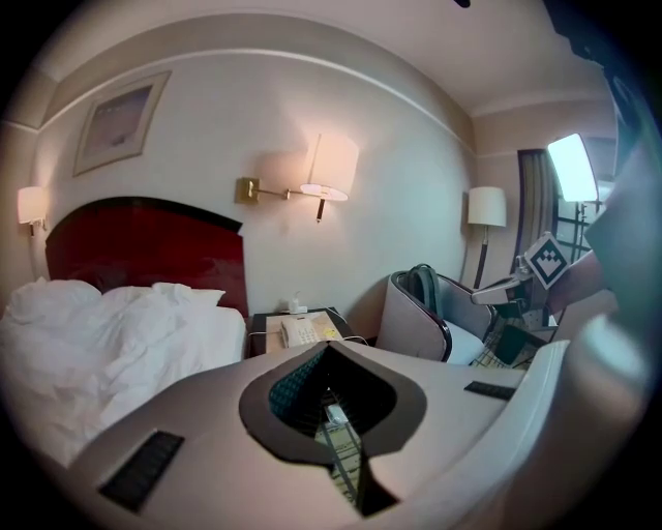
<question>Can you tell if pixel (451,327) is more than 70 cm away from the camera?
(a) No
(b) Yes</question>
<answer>b</answer>
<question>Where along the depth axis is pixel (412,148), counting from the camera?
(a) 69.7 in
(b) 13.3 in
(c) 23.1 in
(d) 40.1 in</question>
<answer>d</answer>
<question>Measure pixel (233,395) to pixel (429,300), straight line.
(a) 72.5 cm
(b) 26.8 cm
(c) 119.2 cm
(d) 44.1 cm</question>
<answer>c</answer>
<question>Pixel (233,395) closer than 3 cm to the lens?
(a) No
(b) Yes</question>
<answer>a</answer>
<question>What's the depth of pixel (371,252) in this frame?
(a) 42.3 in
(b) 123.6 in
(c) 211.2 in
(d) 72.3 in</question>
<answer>a</answer>
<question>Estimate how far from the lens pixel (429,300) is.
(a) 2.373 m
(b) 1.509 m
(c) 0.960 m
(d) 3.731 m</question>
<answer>c</answer>
